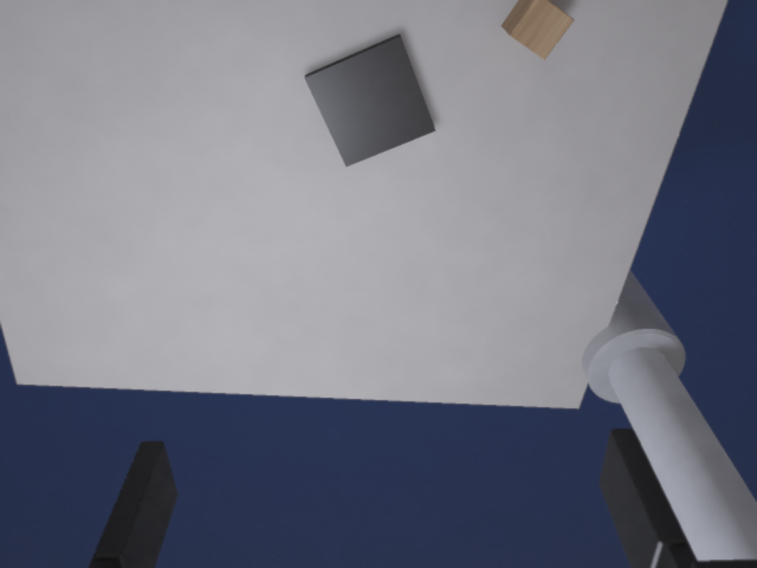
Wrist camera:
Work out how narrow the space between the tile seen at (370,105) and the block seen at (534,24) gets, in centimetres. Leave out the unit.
7
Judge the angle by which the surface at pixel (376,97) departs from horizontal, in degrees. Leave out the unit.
0
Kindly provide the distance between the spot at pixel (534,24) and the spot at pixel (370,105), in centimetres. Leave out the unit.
12
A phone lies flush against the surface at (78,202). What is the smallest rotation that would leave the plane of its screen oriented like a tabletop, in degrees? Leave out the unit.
0
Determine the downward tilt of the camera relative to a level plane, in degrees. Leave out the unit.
57
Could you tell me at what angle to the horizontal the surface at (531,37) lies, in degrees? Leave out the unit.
0
